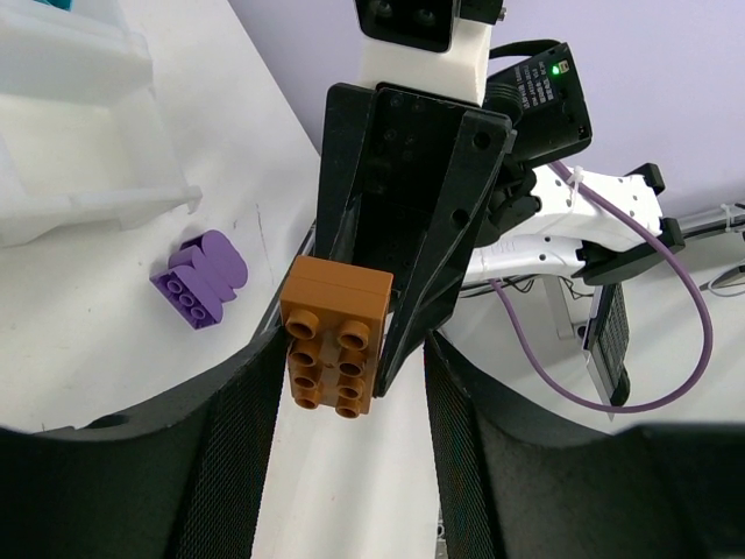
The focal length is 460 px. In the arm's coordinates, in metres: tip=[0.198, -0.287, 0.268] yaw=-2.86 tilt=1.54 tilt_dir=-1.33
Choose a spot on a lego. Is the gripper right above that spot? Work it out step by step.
Lego: at (339, 338)
Spot straight below the gripper: (352, 336)
Gap right in the picture ≈ -0.010 m
Gap up in the picture ≈ -0.006 m
Picture right, in the arm's axes = (cos(yaw), sin(yaw)) = (cos(-2.86), sin(-2.86)) = (-0.961, -0.278)
Picture up, in the arm's axes = (-sin(yaw), cos(yaw)) = (0.278, -0.961)
Move = gap right * picture right + gap up * picture up = -0.010 * (-0.961, -0.278) + (-0.006) * (0.278, -0.961) = (0.008, 0.009) m
New position = tip + move = (0.198, -0.287) + (0.008, 0.009) = (0.206, -0.278) m
Length of the move = sqrt(0.008^2 + 0.009^2) = 0.012 m
Lined up (within 0.02 m)? 0.012 < 0.02, so yes
